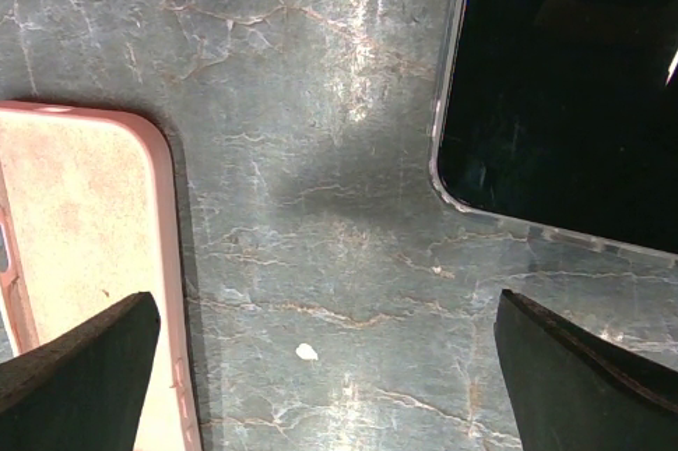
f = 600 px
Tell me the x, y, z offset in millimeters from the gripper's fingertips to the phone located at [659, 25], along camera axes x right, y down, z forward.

66, -59, -33

